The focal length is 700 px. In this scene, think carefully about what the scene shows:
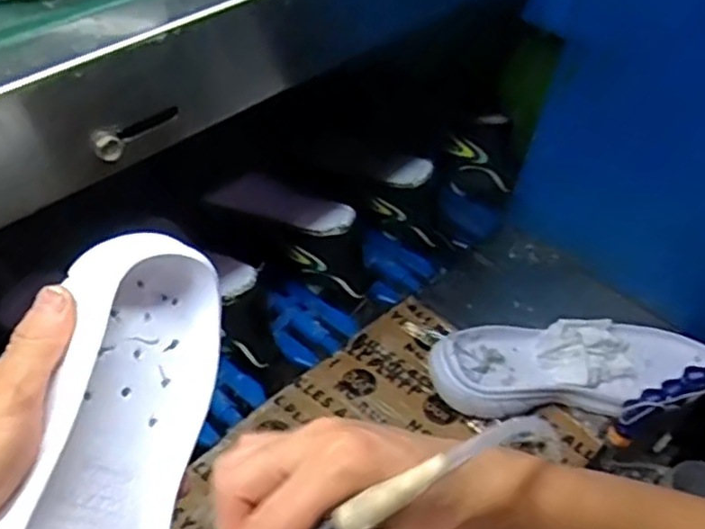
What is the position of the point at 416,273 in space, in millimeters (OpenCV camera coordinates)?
(78, 13, 869)

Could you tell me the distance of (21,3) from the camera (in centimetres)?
39.7

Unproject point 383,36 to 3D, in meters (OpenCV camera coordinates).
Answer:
(0.036, -0.276, 0.869)

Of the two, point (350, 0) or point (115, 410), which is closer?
point (115, 410)

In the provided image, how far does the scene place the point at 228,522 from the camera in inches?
11.34

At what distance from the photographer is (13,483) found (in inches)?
10.88

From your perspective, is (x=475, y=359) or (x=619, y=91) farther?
(x=619, y=91)

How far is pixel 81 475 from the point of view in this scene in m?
0.311

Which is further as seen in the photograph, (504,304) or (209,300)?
(504,304)

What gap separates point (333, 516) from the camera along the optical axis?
27.5 centimetres

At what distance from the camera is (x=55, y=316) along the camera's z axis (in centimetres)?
31.2

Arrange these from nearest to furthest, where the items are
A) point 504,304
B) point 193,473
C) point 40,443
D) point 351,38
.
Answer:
point 40,443
point 193,473
point 504,304
point 351,38

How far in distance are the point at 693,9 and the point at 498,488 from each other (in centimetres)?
50.5

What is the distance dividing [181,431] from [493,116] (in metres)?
0.665

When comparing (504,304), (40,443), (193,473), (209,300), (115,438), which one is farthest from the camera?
(504,304)

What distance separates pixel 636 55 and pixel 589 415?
0.369 m

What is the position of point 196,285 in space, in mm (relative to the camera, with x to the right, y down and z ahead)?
(-85, 12, 373)

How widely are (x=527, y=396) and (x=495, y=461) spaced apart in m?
0.358

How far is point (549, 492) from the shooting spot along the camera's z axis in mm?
334

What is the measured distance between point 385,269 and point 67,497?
0.597 metres

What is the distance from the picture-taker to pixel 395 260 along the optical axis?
2.888 feet

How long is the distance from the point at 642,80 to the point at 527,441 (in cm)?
40.7

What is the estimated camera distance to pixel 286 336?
2.498 ft
